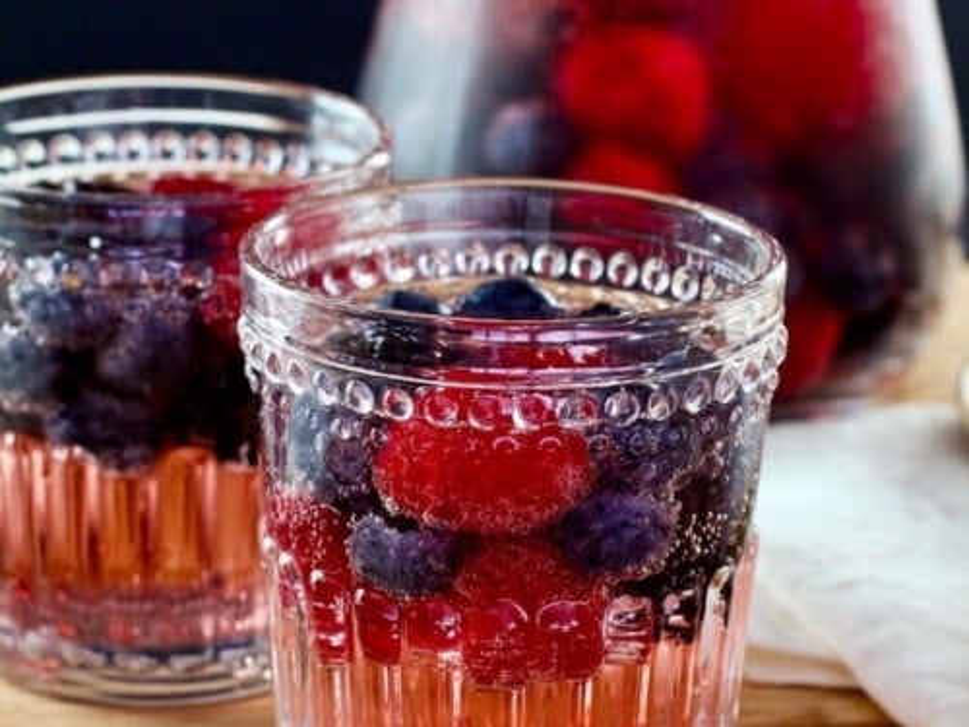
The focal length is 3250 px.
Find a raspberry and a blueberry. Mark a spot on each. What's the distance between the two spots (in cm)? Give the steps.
Raspberry: at (481, 470), depth ≈ 45.5 cm
Blueberry: at (617, 534), depth ≈ 45.8 cm
Difference in the image plane ≈ 2.1 cm
Depth difference = 45.8 - 45.5 = 0.3 cm
Total distance = sqrt(difference in the image plane^2 + depth difference^2) = sqrt(2.1^2 + 0.3^2) = 2.1 cm
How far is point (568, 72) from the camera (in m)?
0.592
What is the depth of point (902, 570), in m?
0.552
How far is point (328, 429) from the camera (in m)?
0.469
